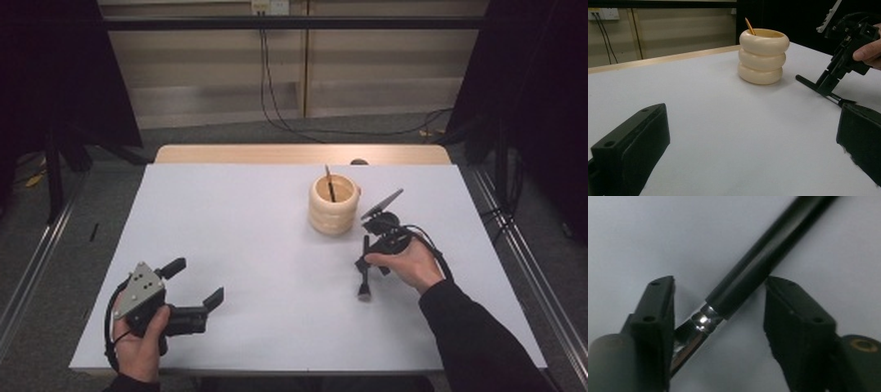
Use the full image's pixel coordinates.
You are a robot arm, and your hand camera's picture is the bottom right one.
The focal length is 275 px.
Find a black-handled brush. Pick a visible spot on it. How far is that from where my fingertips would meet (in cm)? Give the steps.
Where the fingertips would meet: at (717, 302), depth ≈ 11.2 cm
Black-handled brush: at (772, 253), depth ≈ 9.1 cm
Forward = object depth − fingertip depth = 9.1 − 11.2 = -2.1 cm
Right of the fingertips ≈ 1.7 cm
Down from the fingertips ≈ -1.8 cm
Distance = √(forward² + right² + down²) = √((-2.1)² + 1.7² + (-1.8)²) = 3.2 cm
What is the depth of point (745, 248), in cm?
11.3
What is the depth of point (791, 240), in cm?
10.2
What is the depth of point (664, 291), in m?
0.087
